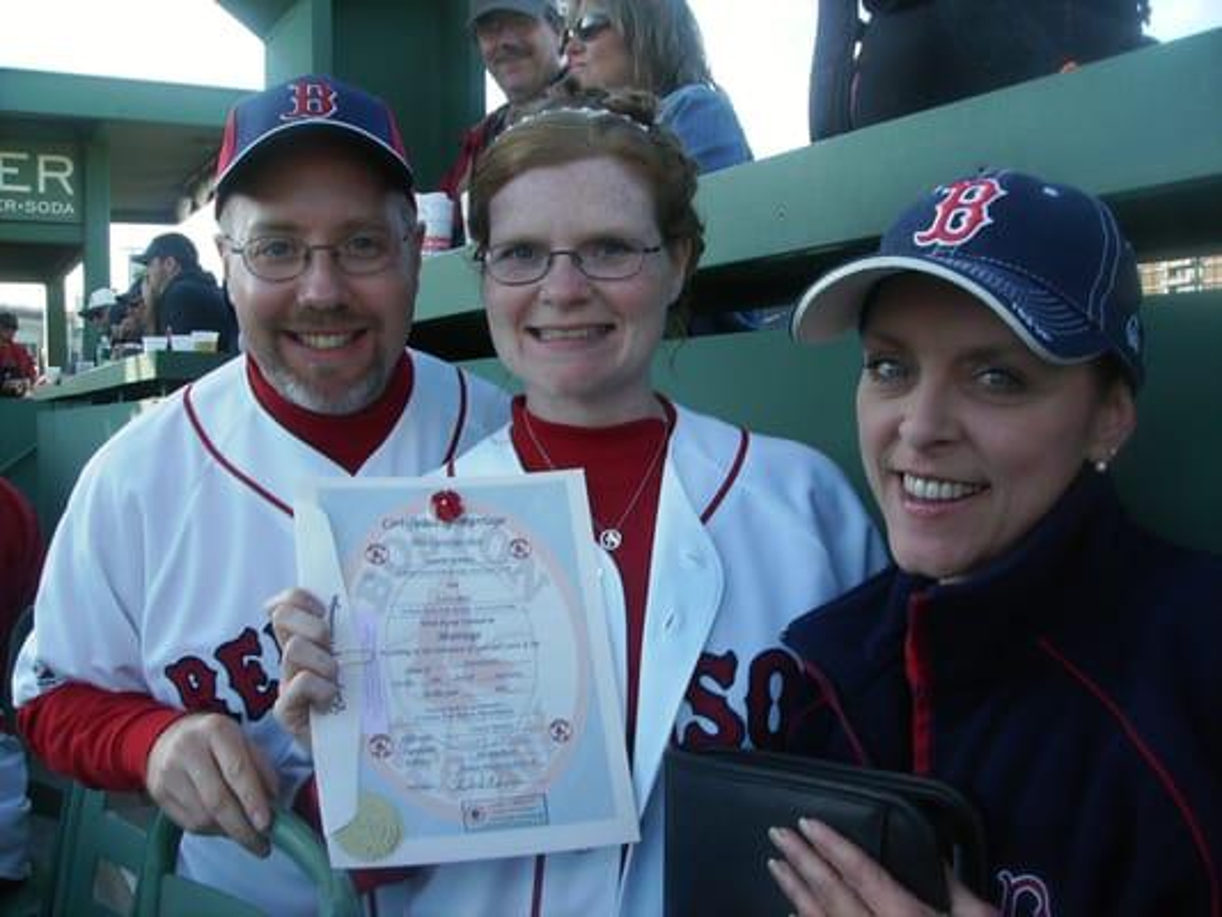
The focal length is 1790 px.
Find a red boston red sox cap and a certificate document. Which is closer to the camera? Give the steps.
Red boston red sox cap: pixel (306, 118), depth ≈ 157.8 cm
Certificate document: pixel (464, 670), depth ≈ 137.1 cm
Compare the depths: 137.1 < 157.8
Closer to the camera: certificate document
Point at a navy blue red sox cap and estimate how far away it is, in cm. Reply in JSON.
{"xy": [1007, 267], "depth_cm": 123.3}
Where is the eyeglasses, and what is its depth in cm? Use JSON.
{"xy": [301, 253], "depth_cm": 158.1}
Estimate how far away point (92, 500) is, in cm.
154.2
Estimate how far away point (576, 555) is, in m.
1.42
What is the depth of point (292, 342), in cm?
159.9
